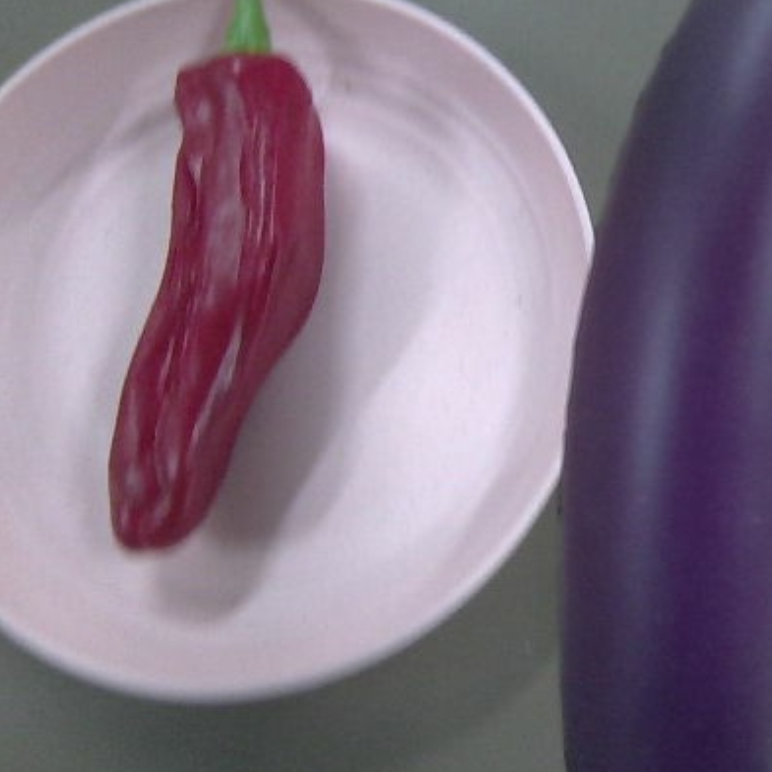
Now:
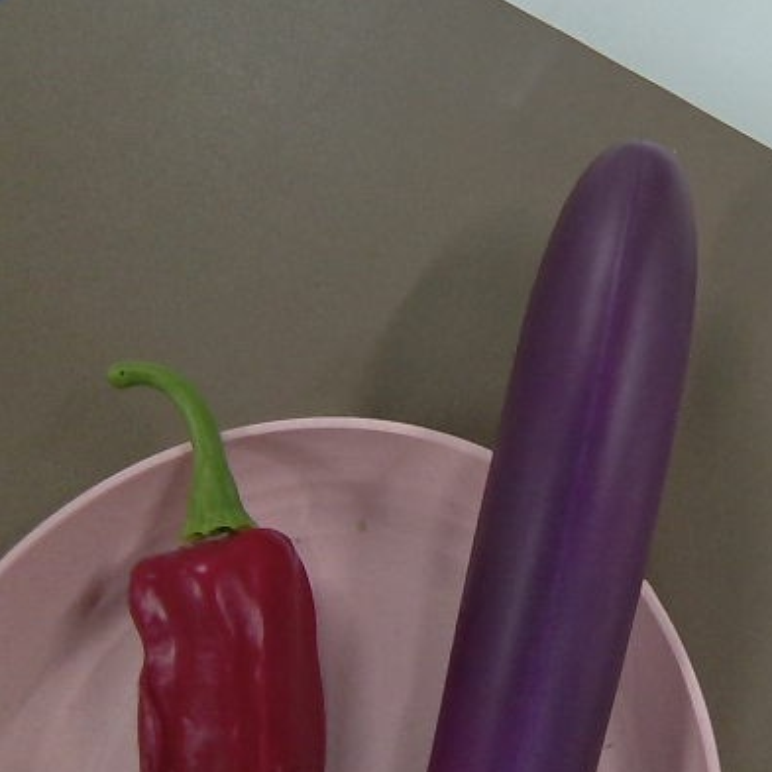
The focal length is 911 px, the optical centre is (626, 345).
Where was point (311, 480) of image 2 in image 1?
[330, 57]
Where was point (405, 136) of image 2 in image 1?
out of view
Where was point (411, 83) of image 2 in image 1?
out of view
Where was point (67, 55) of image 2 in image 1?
out of view
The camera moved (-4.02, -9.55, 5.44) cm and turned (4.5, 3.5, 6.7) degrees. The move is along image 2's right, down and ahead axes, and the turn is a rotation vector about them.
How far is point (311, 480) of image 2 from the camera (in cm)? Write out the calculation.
Same point in image 1: (330, 57)
Lens distortion: small
Without the rotation = (330, 57) rotated by (-4.5, -3.5, -6.7) degrees = (246, 168)
Parallax in y = 168 - 480 = -312 px
Pixels from centre = 168 - 345 = -177 px
Depth = (focal length * move down - pixels from centre * move ahead) / parallax = (911 * (-9.55) - (-177) * 5.44) / (-312) = (-8700.05 - (-962.88)) / (-312) = -7737.17 / (-312) = 24.8 cm
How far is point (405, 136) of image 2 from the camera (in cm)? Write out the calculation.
Same point in image 1: out of view, so can't triangulate
Depth by eye ≈ 29.7 cm
